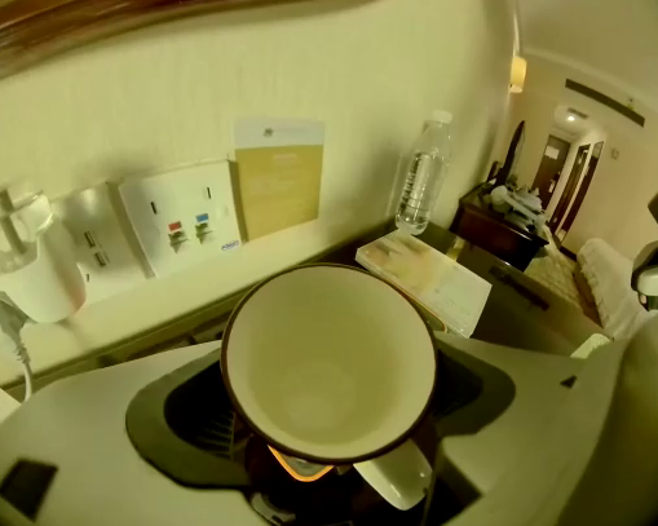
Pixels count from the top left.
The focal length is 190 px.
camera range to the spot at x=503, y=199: 75 cm
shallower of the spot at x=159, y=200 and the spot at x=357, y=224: the spot at x=159, y=200
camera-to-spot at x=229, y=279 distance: 21 cm
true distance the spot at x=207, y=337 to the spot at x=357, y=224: 28 cm
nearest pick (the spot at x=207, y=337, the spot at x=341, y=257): the spot at x=207, y=337
